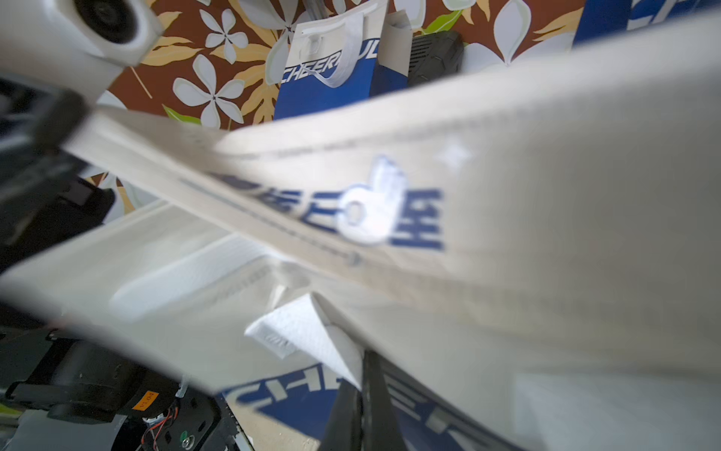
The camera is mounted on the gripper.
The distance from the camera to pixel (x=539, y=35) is forty-eight centimetres.
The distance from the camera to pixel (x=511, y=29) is forty-nine centimetres.
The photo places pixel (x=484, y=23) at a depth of fifty-one centimetres.
